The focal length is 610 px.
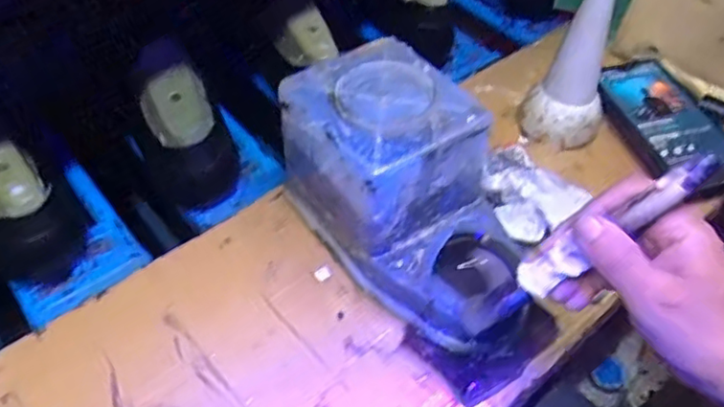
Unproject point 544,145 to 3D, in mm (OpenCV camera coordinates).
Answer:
(158, -50, 526)

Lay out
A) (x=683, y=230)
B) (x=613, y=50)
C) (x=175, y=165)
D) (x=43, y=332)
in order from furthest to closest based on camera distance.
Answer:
(x=175, y=165), (x=613, y=50), (x=43, y=332), (x=683, y=230)

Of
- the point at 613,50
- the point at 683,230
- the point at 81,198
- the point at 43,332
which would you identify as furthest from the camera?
the point at 613,50

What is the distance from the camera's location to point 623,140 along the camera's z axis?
523 millimetres

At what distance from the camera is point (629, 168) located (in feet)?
1.67

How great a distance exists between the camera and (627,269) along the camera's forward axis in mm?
298

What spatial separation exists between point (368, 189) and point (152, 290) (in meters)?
0.18

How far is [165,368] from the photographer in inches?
15.41

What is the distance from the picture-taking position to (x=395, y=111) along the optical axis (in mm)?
380

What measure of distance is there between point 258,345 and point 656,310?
9.47 inches

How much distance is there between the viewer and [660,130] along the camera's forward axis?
0.52m

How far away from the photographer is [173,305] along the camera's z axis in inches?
16.52

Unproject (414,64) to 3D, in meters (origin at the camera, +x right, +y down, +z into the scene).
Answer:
(0.035, -0.094, 0.412)

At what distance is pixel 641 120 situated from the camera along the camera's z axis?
52.6cm

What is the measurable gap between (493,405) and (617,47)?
419mm

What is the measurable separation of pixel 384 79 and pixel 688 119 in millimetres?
288

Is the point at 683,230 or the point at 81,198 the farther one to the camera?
the point at 81,198

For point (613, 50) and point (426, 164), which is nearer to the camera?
point (426, 164)

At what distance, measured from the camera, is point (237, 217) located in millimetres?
472

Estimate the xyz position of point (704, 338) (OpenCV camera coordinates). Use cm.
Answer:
(16.4, 6.5, 29.1)

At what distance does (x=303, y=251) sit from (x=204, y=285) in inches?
2.92

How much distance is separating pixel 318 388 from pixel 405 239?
0.363 ft
